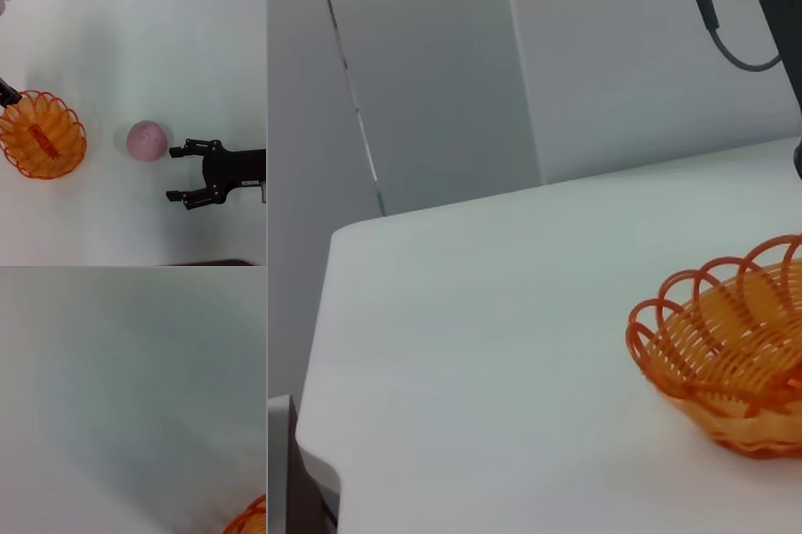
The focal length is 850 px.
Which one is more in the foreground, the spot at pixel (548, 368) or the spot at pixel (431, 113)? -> The spot at pixel (548, 368).
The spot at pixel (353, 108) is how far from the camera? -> 111.8 cm.
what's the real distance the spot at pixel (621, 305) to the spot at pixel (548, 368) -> 8.3 cm.
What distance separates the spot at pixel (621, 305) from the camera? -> 51.5 cm.
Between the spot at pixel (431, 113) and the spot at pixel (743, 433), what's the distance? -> 85.0 cm.
